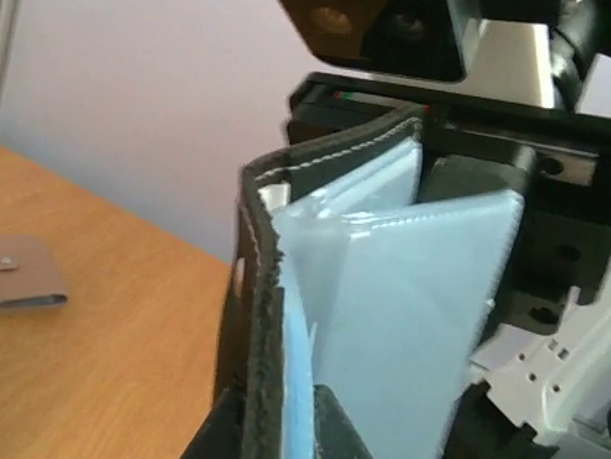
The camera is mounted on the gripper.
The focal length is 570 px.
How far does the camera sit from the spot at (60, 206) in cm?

74.1

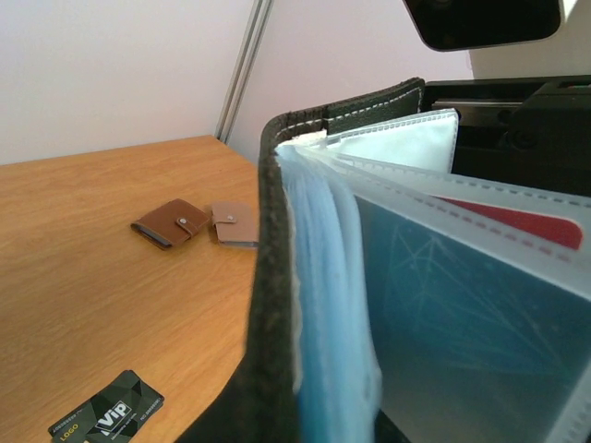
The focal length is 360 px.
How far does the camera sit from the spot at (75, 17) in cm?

51.8

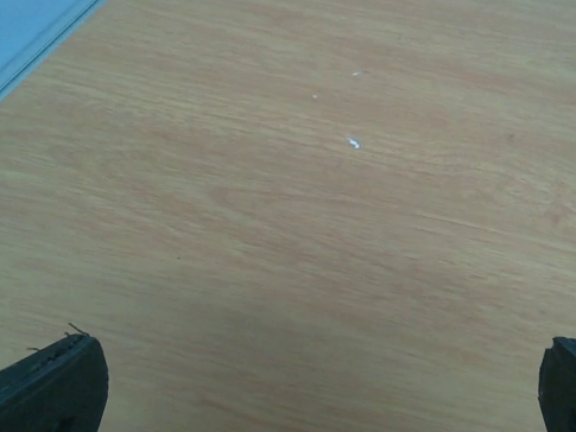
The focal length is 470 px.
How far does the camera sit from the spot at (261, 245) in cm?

21.6

